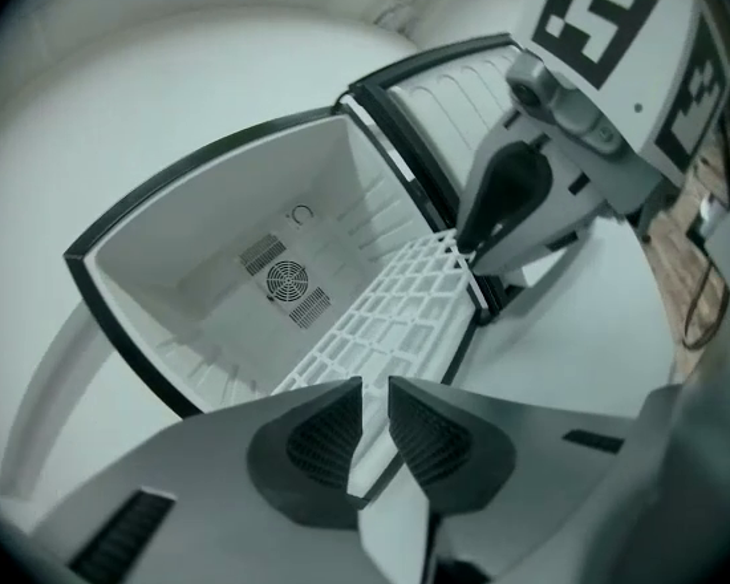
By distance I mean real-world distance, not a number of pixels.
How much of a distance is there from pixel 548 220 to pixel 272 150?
0.950 feet

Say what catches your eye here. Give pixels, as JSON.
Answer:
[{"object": "shelf", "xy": [394, 324]}]

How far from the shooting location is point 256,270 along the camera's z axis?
364 mm

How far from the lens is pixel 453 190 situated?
259mm

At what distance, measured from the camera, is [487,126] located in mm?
237

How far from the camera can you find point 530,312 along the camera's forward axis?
1.075 feet

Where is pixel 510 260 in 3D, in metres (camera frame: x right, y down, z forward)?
(0.092, -0.019, 0.109)

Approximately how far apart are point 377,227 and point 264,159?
231 millimetres

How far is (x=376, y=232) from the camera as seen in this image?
0.391 metres

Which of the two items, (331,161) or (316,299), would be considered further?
(316,299)

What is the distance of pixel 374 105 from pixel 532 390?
1.588 ft

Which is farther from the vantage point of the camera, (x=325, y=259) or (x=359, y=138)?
(x=325, y=259)

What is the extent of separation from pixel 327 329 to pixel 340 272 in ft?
0.429

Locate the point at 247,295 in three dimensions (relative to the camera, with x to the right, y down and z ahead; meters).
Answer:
(-0.223, 0.009, 0.353)

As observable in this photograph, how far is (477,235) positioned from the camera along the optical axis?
0.133 meters

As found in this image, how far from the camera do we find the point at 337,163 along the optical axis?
31.6cm

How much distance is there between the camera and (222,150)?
160 millimetres

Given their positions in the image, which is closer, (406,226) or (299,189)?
(406,226)
